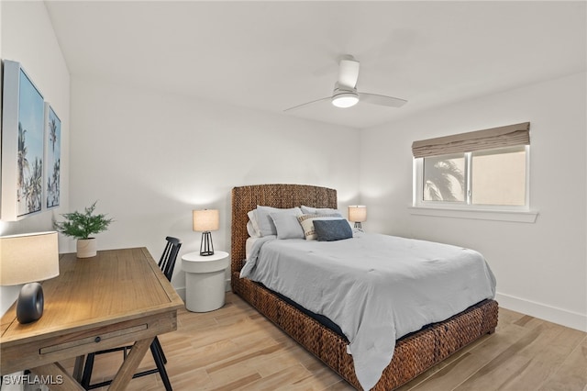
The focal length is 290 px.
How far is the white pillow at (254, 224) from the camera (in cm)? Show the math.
Opposite edges: (250, 210), (254, 237)
Actual size: about 35.2 cm
Size in the image = sqrt((254 - 250)^2 + (237 - 210)^2) = 27 px
Depth = focal length * actual size / size in the image = 290 * 35.2 / 27 = 378.1 cm
